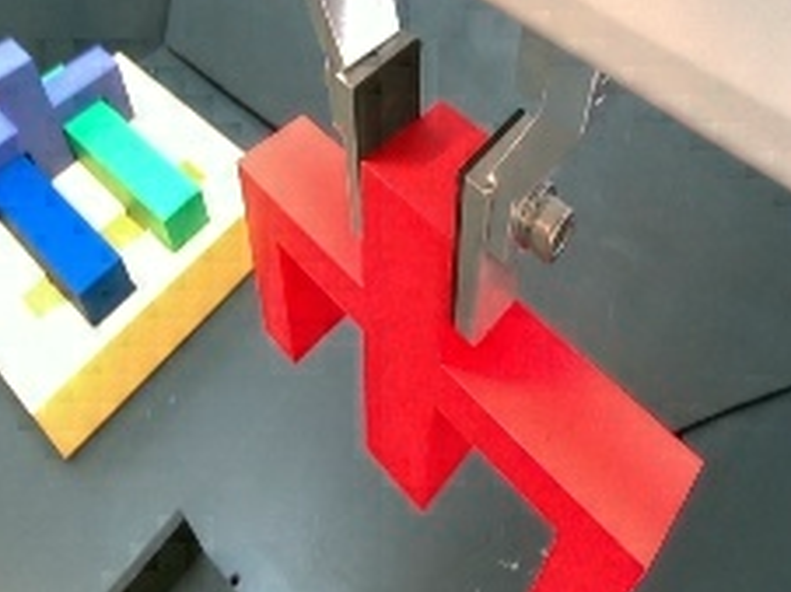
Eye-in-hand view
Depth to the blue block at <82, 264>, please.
38.9 centimeters
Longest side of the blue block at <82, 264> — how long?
14.0 centimeters
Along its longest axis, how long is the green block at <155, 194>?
13.6 centimeters
